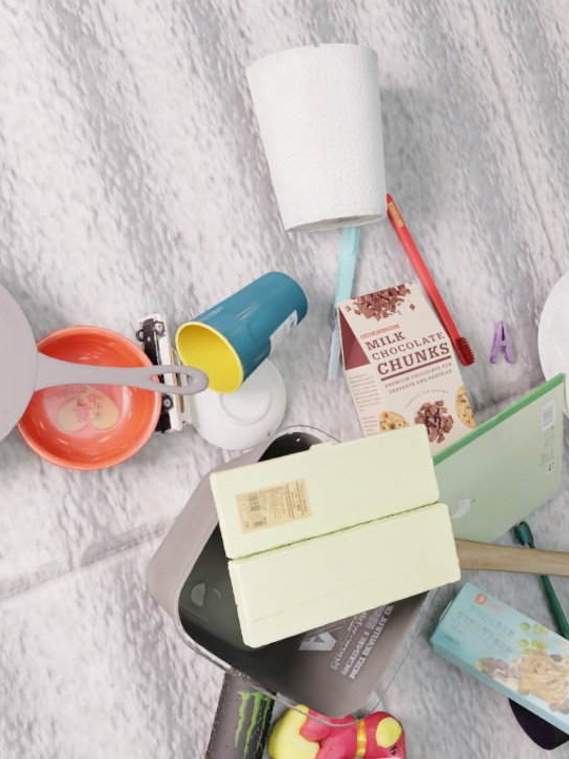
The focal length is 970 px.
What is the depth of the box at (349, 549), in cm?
75.5
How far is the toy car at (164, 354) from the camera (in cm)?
92.0
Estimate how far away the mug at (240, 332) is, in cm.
93.2
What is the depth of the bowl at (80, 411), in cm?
87.8
